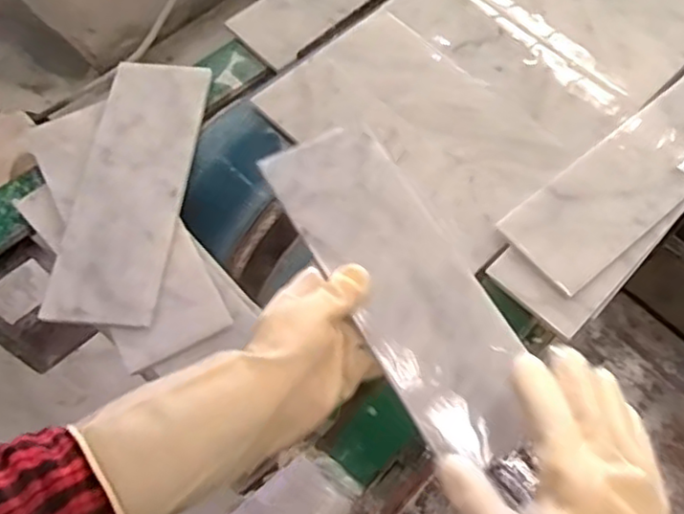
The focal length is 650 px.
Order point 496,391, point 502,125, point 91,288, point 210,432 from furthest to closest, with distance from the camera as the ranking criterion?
point 502,125 → point 91,288 → point 496,391 → point 210,432

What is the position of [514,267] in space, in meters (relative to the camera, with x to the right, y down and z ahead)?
(0.162, 0.010, 0.599)

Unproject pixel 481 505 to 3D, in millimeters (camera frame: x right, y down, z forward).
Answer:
(83, 148, 375)

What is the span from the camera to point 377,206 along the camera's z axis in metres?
0.535

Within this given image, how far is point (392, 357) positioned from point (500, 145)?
0.317 metres

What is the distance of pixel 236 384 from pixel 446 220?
30.8 cm

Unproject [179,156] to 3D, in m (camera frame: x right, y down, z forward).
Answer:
(-0.162, -0.100, 0.684)

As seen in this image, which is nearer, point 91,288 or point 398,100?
point 91,288

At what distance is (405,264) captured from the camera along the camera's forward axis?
1.660 feet

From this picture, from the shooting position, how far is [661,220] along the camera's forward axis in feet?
2.004

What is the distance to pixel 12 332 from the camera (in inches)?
31.33

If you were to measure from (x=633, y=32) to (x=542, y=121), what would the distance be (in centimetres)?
17.2

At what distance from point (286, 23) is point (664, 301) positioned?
0.856 metres

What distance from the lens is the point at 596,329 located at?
52.61 inches

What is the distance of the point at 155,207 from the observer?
25.70 inches

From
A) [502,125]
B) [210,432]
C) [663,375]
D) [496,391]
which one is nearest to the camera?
[210,432]

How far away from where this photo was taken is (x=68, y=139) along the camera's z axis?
706 mm

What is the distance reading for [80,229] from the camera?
2.130 ft

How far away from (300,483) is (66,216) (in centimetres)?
34.2

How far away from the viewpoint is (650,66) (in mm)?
721

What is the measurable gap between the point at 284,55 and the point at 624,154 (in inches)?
15.63

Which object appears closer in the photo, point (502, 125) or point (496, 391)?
point (496, 391)

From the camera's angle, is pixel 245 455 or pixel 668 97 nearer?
pixel 245 455
